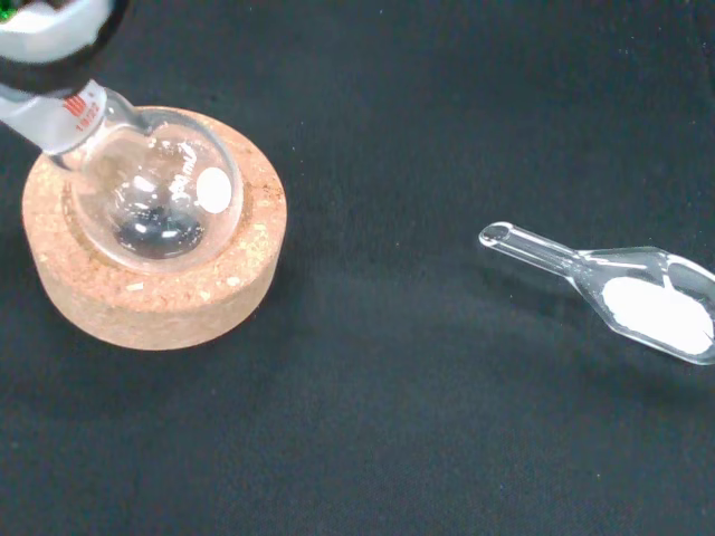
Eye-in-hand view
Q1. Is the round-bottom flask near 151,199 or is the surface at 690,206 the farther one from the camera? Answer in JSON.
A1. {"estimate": "surface at 690,206"}

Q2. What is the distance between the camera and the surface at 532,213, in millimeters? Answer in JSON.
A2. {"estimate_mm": 289}

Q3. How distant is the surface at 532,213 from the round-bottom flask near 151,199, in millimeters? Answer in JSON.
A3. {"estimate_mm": 162}

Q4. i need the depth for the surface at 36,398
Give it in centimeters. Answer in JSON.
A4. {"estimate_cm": 20.2}

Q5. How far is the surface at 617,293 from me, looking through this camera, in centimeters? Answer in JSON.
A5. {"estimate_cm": 26.4}

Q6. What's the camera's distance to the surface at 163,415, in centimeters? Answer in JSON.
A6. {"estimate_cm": 20.9}

